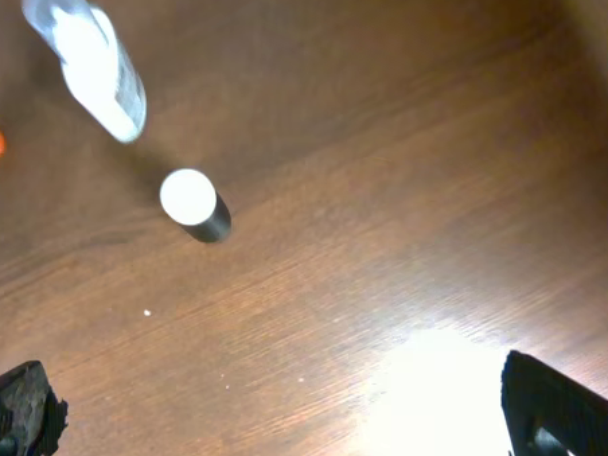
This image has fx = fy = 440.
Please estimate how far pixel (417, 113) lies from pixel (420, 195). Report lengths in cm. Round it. 7
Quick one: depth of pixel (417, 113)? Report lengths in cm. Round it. 38
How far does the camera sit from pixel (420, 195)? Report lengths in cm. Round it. 38
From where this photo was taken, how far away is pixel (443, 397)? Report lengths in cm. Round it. 37
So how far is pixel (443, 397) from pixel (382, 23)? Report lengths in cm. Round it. 32
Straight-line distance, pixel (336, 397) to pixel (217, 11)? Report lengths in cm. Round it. 34
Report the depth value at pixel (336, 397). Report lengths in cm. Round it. 36
